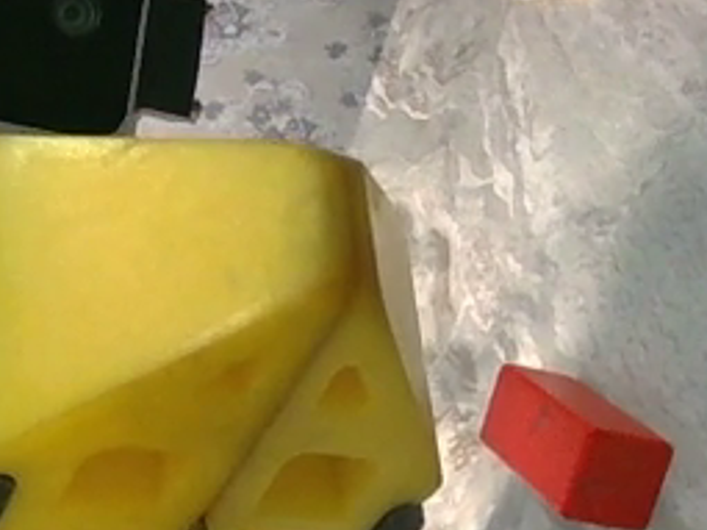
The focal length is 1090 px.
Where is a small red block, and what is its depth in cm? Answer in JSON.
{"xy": [594, 462], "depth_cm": 31.9}
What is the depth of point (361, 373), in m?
0.094
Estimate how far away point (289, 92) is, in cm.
67.8
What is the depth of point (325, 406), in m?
0.097
